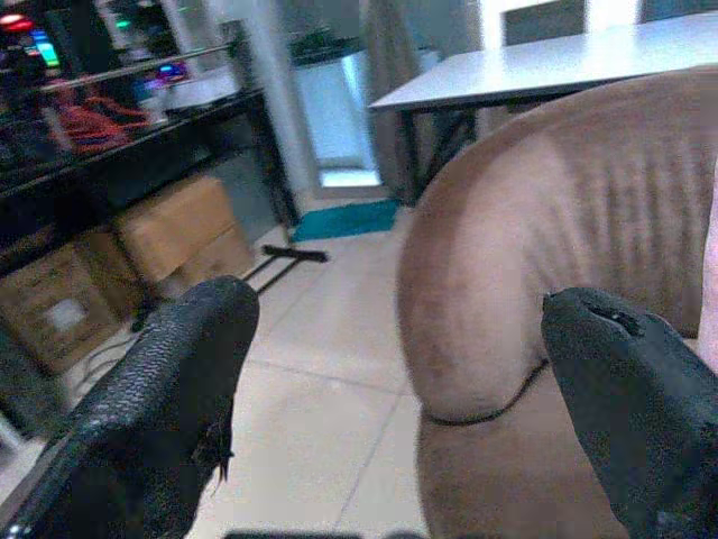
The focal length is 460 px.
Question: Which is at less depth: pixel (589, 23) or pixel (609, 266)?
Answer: pixel (609, 266)

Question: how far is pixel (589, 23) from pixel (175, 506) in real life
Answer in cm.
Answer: roughly 158.9 cm

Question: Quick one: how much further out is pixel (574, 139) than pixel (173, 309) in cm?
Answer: roughly 60.6 cm

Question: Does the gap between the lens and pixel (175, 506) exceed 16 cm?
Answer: no

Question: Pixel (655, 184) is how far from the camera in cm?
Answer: roughly 66.2 cm

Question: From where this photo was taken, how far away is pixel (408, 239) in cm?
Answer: roughly 64.2 cm

